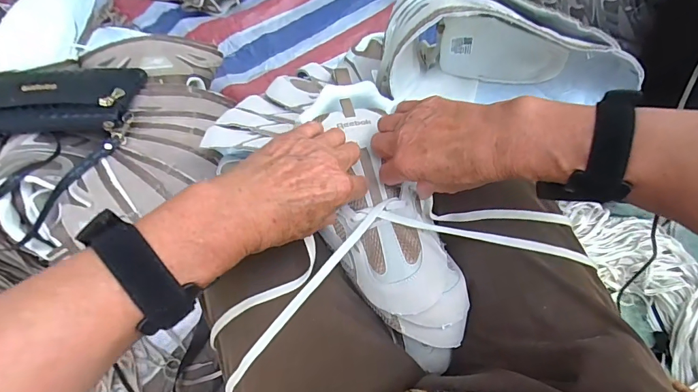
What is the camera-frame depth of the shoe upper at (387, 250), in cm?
38.4
